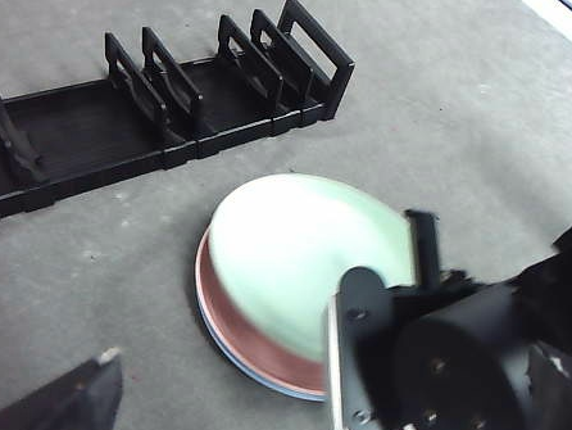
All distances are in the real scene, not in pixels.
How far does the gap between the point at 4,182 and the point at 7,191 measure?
0.019 meters

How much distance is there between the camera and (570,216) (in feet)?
2.219

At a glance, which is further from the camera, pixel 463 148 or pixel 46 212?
pixel 463 148

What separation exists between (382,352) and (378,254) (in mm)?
272

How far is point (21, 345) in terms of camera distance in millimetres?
434

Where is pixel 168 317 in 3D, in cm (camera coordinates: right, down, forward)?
(-9.4, 8.2, 47.4)

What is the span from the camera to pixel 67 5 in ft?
2.223

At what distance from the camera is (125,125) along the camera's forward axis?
58.1 cm

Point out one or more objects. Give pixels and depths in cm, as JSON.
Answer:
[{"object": "green plate", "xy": [299, 256], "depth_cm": 49.8}, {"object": "long rack", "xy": [123, 127], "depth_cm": 57.9}]

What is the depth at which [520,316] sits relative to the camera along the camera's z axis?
0.209m

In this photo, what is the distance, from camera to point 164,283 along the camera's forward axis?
49.2 centimetres

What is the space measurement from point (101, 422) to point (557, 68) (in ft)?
3.046

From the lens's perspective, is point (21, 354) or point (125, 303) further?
point (125, 303)

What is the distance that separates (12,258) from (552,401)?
0.452 m

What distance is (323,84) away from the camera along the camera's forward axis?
64.5 cm

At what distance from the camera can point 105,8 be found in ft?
2.271

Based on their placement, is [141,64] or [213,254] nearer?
[213,254]

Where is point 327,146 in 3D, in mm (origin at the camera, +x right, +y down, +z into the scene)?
(46, -76, 645)
